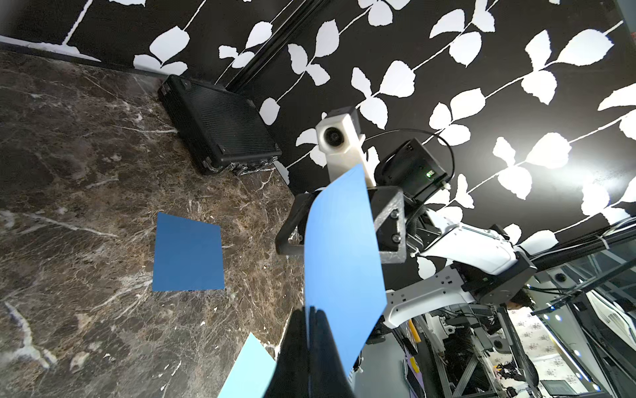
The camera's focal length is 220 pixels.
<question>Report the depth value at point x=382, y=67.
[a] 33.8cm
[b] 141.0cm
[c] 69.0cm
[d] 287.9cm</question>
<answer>[c]</answer>
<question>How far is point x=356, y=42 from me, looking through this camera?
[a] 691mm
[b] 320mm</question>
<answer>[a]</answer>
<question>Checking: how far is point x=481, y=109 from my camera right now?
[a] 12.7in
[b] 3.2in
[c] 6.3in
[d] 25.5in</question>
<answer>[d]</answer>
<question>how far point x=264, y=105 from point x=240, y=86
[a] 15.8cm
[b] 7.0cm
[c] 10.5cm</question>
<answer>[c]</answer>
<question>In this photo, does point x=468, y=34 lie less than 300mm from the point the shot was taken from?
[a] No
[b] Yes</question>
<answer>[a]</answer>
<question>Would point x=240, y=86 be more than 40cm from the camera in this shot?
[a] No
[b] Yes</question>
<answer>[b]</answer>
